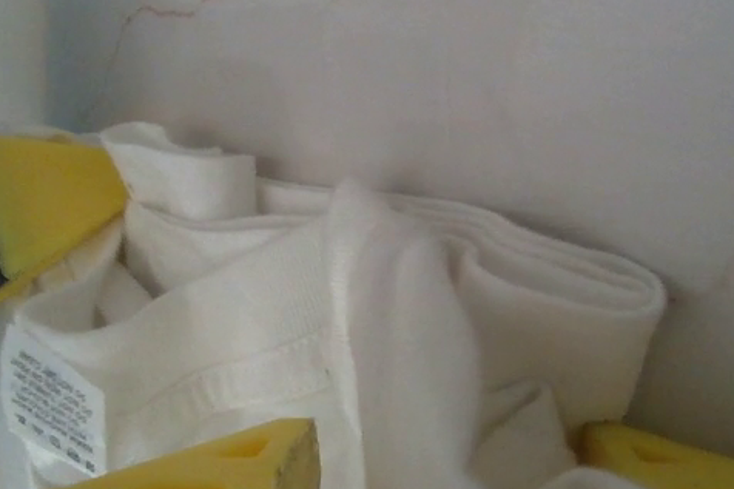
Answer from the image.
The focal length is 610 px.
Operator: Before approaching the cloth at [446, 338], how far must I move horizontally and vertically to be lined up in centimetres? Tell me briefly.
Robot: I'd say 0.1 cm left and 2.4 cm up.
Operator: State whether the small printed label appears left or right of the gripper. Tell me briefly.
Robot: Left, no doubt.
Operator: After a 1.1 cm push forward along its pointing axis, is the end effector still shy of the small printed label?
Robot: yes
